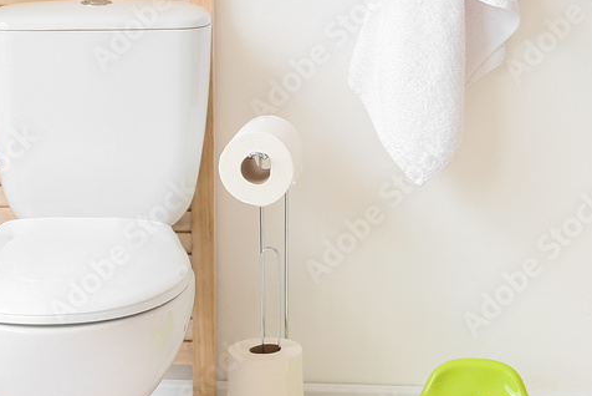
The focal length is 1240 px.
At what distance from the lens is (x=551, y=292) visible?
7.72 ft

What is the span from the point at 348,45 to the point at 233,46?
0.69 feet

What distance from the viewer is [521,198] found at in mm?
2311

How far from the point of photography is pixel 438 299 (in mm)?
2369

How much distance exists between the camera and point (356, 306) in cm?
238

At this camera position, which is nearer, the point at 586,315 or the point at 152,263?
the point at 152,263

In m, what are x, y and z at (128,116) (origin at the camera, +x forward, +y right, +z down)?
(2.13, -0.29, -0.14)

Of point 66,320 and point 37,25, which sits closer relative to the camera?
point 66,320

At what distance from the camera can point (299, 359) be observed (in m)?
2.21

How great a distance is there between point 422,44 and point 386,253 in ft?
1.41

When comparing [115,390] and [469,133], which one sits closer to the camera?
[115,390]

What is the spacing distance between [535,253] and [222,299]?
23.6 inches

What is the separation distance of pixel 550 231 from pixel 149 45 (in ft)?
2.68

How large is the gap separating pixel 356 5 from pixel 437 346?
0.67 metres

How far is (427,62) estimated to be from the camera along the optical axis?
2.13m

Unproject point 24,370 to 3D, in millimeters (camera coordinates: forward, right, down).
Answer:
(1761, -390, 247)

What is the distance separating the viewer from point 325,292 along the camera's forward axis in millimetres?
2379

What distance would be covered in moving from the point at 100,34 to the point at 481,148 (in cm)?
72

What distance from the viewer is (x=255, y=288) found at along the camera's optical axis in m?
2.39

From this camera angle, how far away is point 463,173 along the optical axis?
2.31 meters

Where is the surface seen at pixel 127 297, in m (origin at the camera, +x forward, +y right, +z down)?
(1.78, -0.24, 0.14)
